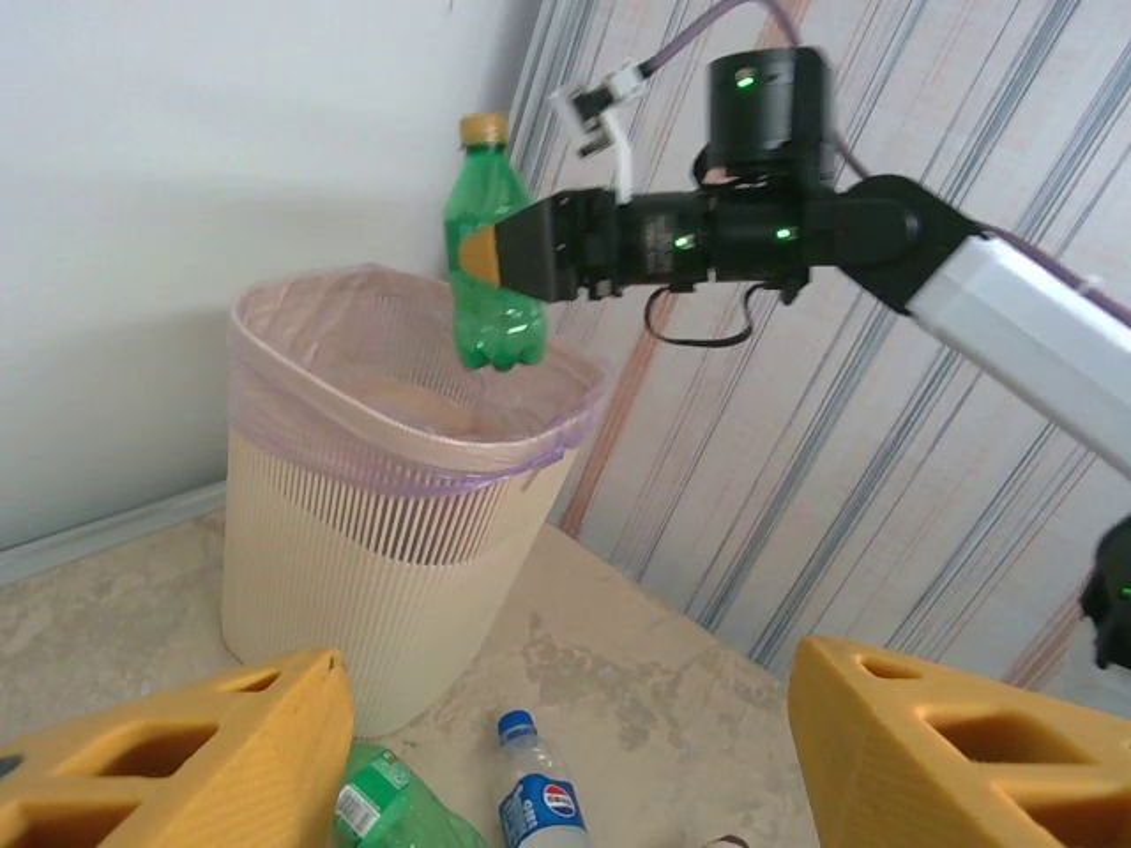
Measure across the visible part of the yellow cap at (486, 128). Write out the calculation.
Real size ≈ 3.0 cm
Endpoints: (460, 130), (507, 128)
Size in the image = √((507 - 460)² + (130 - 128)²) = 47 px
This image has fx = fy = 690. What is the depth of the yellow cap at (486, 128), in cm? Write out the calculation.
Distance = focal length · real size / size in the image = 690 · 3.0 / 47 = 44.0 cm
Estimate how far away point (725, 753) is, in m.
0.658
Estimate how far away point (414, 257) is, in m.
0.919
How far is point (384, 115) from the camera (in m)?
0.761
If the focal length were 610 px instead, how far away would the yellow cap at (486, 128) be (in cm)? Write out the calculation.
Distance = focal length · real size / size in the image = 610 · 3.0 / 47 = 38.9 cm
